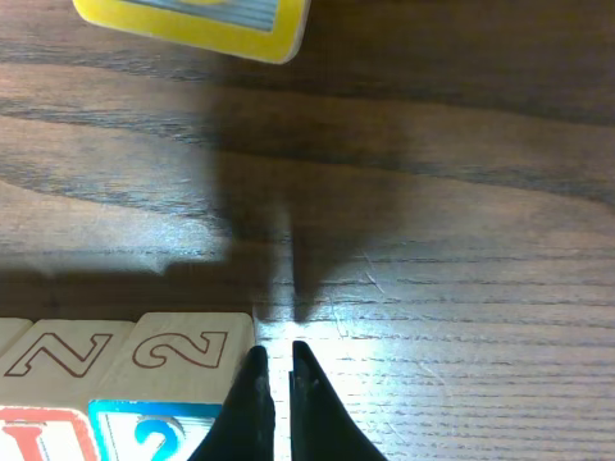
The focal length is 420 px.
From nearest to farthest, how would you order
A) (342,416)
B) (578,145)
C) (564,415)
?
(342,416) → (578,145) → (564,415)

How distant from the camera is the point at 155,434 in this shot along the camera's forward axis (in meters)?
0.080

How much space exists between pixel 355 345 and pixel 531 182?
0.180ft

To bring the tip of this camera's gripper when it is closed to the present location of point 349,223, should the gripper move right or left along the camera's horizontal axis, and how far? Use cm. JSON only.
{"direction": "right", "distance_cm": 1.8}

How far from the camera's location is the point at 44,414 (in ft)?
0.257

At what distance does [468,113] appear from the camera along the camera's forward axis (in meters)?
0.086

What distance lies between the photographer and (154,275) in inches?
3.95

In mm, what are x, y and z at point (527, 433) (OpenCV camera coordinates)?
(59, 55, 119)

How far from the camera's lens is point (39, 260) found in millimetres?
99

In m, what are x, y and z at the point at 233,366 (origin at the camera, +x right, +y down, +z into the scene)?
(-0.016, 0.029, 0.087)

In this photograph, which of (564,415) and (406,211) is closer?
(406,211)

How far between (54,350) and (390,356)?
8.3 centimetres

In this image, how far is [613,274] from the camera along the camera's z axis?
10.0 cm

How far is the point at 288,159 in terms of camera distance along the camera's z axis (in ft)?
0.294

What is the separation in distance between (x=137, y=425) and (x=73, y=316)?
42 mm

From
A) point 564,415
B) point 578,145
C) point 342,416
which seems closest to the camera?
point 342,416

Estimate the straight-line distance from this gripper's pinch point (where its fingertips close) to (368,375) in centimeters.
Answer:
3.1

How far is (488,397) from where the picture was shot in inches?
4.48

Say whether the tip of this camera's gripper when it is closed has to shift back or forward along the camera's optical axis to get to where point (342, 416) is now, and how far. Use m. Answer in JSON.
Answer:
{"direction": "back", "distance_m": 0.030}

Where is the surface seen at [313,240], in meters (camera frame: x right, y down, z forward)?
(0.001, 0.002, 0.097)

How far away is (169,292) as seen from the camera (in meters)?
0.102

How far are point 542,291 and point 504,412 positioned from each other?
0.038 metres

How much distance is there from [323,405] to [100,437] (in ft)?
0.159

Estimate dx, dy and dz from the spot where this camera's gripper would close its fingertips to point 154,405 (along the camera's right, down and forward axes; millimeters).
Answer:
(-20, -1, -17)

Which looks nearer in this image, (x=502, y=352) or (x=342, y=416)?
(x=342, y=416)

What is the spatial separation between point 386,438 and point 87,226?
0.325 ft
